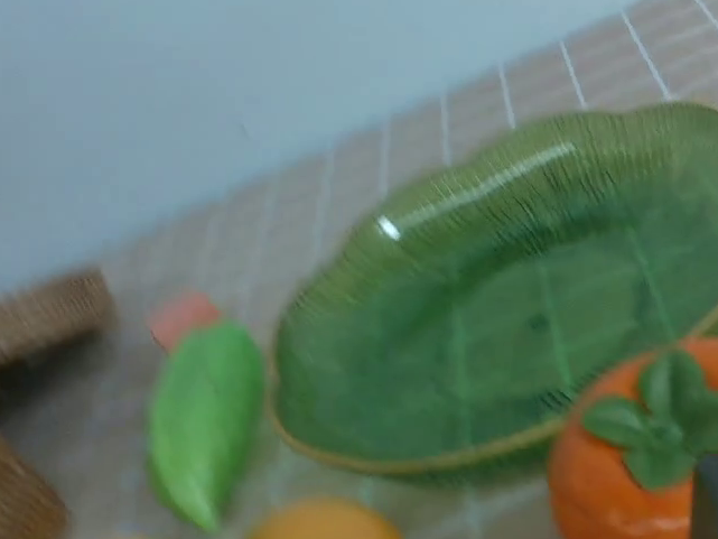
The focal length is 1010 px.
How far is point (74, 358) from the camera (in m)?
0.712
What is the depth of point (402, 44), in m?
0.772
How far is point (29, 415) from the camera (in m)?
0.674
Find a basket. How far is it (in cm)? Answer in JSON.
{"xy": [2, 331], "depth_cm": 57.0}
